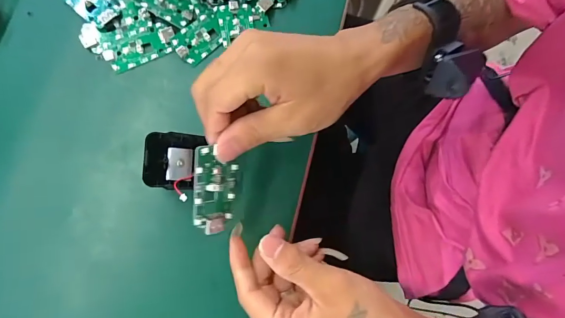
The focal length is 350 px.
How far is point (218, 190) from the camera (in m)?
0.246
